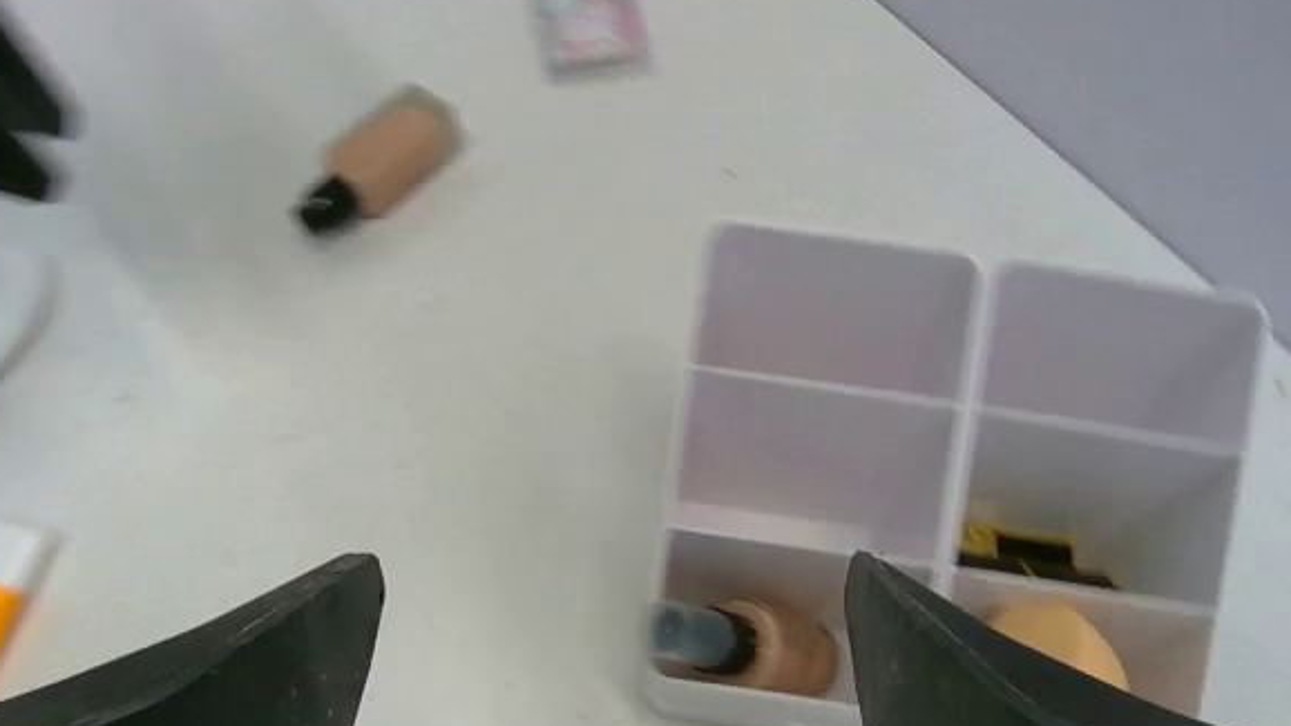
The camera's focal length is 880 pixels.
- Which side is the beige tube on compared to the white box at column 838, row 309 in the image, right or left?
- Left
- which way does the white box at column 838, row 309 move in the image to get to the beige tube, up or down?
- Up
- To get to the beige tube in this view, which way must the beige dark-capped bottle slide, left or right?
- Left
